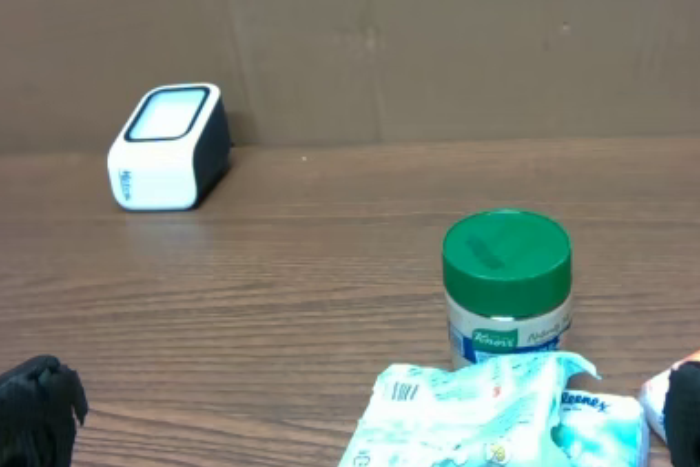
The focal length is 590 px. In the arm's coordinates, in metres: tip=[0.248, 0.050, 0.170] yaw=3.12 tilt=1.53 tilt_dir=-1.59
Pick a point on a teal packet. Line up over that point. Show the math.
Teal packet: at (600, 436)
Where the gripper would land: below the picture
Offset right in the picture ≈ 0.076 m
Offset up in the picture ≈ 0.110 m
Picture right, in the arm's axes = (cos(yaw), sin(yaw)) = (cos(3.12), sin(3.12)) = (-1.000, 0.022)
Picture up, in the arm's axes = (-sin(yaw), cos(yaw)) = (-0.022, -1.000)
Move = offset right * picture right + offset up * picture up = 0.076 * (-1.000, 0.022) + 0.110 * (-0.022, -1.000) = (-0.078, -0.108) m
New position = tip + move = (0.248, 0.050) + (-0.078, -0.108) = (0.170, -0.058) m
Length of the move = sqrt((-0.078)^2 + (-0.108)^2) = 0.133 m
Lined up already (within 0.02 m)? 0.133 >= 0.02, so no
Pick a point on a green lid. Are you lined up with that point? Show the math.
Green lid: at (507, 247)
Where the gripper would land: below the picture
Offset right in the picture ≈ 0.049 m
Offset up in the picture ≈ 0.181 m
Picture right, in the arm's axes = (cos(yaw), sin(yaw)) = (cos(3.12), sin(3.12)) = (-1.000, 0.022)
Picture up, in the arm's axes = (-sin(yaw), cos(yaw)) = (-0.022, -1.000)
Move = offset right * picture right + offset up * picture up = 0.049 * (-1.000, 0.022) + 0.181 * (-0.022, -1.000) = (-0.053, -0.180) m
New position = tip + move = (0.248, 0.050) + (-0.053, -0.180) = (0.195, -0.130) m
Length of the move = sqrt((-0.053)^2 + (-0.180)^2) = 0.188 m
Lined up (within 0.02 m)? 0.188 >= 0.02, so no
